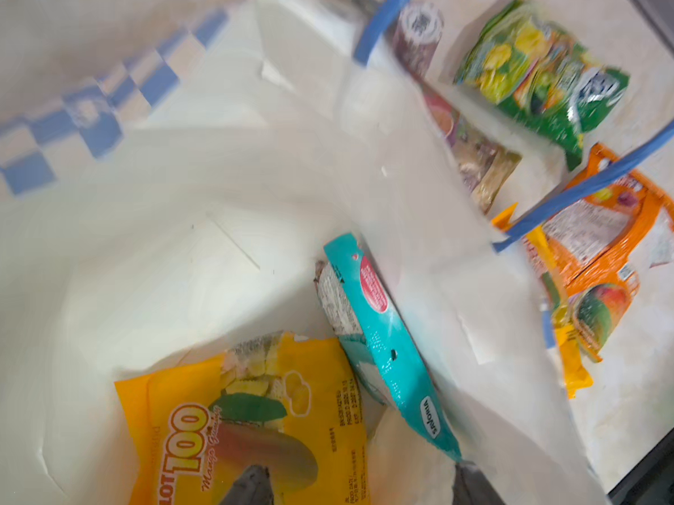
(1) If the teal packet seen at <356, 303> slides right in the image, does the sideways gap between it and the green packet seen at <530, 67> get smaller?
Solution: yes
(2) Looking from the camera, should the label 'the green packet seen at <530, 67> is on the left of the teal packet seen at <356, 303>' be rejected?
Solution: yes
(3) Were the orange-yellow packet seen at <266, 407> dragged directly away from the gripper, would it drift right or left in this view?
Solution: left
(4) Judging sizes from this photo as if everything were the same distance away, would you underestimate or overestimate the size of the teal packet seen at <356, 303> relative to the green packet seen at <530, 67>?
Solution: overestimate
(5) Which of the green packet seen at <530, 67> or the teal packet seen at <356, 303> would a wiper moving upward from the image's bottom border reach sooner?
Solution: the teal packet
